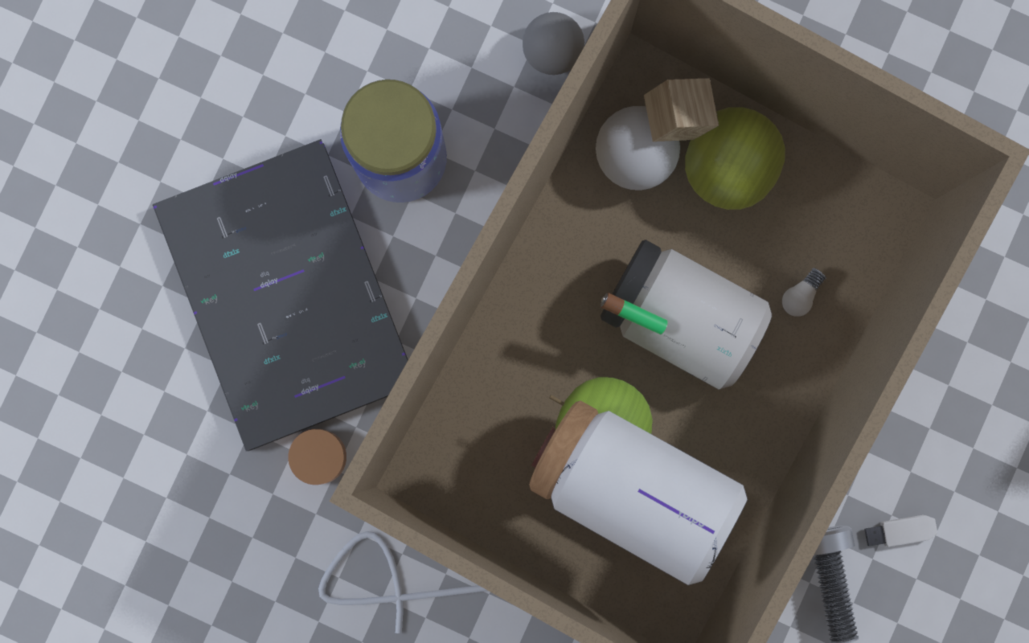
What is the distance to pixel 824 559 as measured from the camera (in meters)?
1.071

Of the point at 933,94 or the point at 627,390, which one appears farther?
the point at 933,94

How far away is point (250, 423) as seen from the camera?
1.086m

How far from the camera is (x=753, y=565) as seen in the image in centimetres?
103.4

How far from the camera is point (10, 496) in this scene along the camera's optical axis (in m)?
1.098

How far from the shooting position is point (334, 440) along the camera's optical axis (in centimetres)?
108.1

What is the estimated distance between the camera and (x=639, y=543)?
938 mm

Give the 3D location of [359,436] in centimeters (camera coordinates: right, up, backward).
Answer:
(-10.6, -7.9, -110.1)

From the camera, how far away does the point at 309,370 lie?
1.089 m

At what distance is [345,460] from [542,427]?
136mm

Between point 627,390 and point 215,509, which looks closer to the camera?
point 627,390

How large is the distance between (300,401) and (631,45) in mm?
337

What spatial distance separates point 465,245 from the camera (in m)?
1.111

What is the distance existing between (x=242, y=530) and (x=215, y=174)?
9.70 inches

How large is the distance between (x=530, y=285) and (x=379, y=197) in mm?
121

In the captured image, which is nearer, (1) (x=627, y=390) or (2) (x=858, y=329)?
(1) (x=627, y=390)

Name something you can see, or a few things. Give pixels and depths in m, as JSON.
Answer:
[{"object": "jar", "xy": [694, 314], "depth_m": 1.038}]

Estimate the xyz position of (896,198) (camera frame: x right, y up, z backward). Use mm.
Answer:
(265, 85, -1111)
